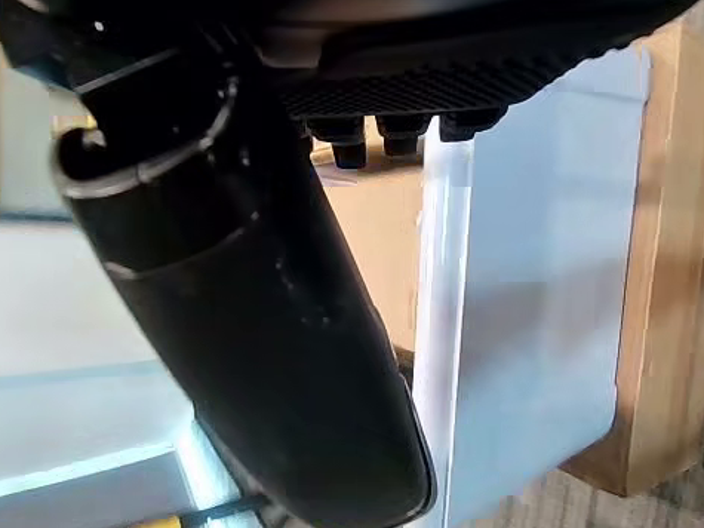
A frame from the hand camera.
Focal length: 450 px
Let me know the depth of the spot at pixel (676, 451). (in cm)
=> 49.4cm.
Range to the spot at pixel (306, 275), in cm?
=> 6.7cm.
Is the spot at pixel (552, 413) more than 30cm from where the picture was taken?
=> Yes.
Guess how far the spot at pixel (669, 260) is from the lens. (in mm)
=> 489mm.
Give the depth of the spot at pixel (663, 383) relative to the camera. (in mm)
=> 482mm.
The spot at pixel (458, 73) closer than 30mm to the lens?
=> No.
